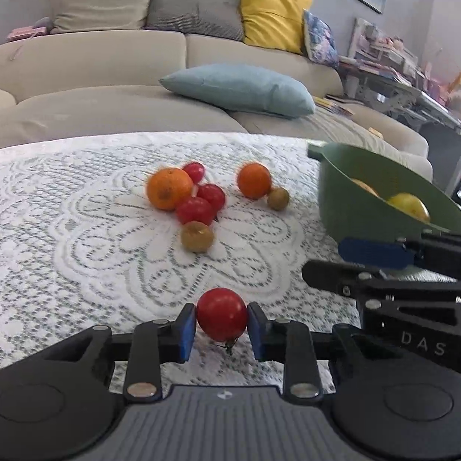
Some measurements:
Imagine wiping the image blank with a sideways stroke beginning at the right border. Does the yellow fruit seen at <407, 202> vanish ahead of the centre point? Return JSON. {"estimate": "yes"}
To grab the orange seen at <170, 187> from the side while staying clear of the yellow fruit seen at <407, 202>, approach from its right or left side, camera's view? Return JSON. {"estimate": "left"}
